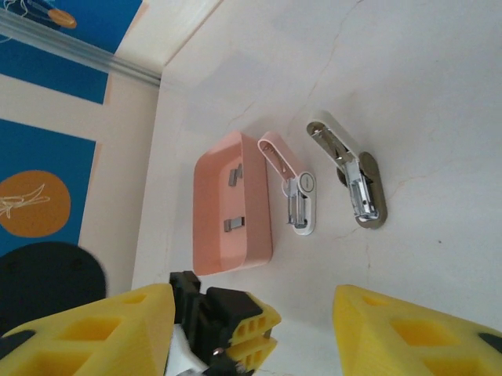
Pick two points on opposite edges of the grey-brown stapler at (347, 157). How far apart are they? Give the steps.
Real size: about 10.8 cm
Endpoints: (321, 110), (384, 222)
Size in pixels = sqrt((384 - 321)^2 + (222 - 110)^2) = 129 px
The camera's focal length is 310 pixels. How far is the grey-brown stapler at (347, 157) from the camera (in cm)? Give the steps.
Depth = focal length * real size / size in pixels = 310 * 10.8 / 129 = 26.0 cm
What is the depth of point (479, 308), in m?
0.20
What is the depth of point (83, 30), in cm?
78.2
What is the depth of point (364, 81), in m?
0.31
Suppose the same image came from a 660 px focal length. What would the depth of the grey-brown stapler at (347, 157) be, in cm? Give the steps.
Depth = focal length * real size / size in pixels = 660 * 10.8 / 129 = 55.3 cm
